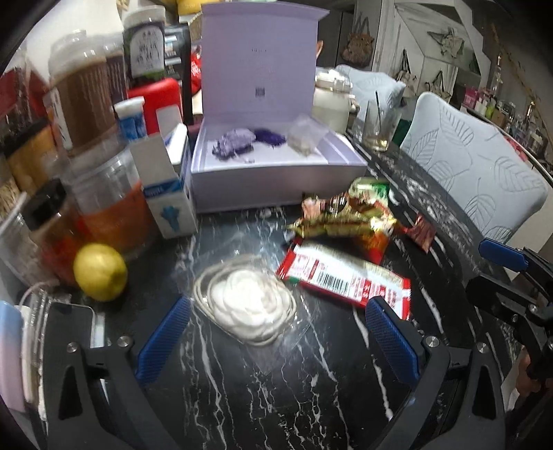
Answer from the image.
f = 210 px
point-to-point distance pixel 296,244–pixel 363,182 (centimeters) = 13.1
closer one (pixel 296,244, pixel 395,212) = pixel 296,244
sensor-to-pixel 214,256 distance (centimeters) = 20.9
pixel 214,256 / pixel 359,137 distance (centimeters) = 48.5
